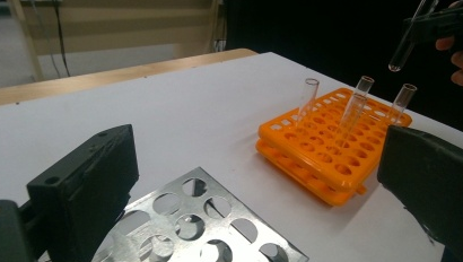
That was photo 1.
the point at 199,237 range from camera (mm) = 147
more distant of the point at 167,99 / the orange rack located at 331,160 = point at 167,99
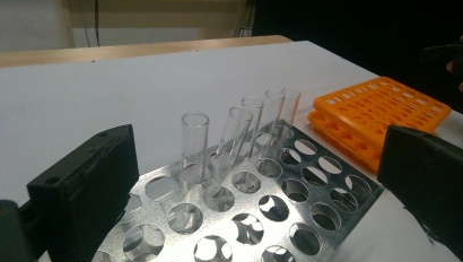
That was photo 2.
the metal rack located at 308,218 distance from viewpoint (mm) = 147
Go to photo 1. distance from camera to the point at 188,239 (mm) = 146
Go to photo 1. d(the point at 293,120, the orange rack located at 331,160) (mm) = 78
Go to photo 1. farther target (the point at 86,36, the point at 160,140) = point at 86,36
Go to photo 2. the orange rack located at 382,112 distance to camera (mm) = 343
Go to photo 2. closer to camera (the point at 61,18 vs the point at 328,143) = point at 328,143
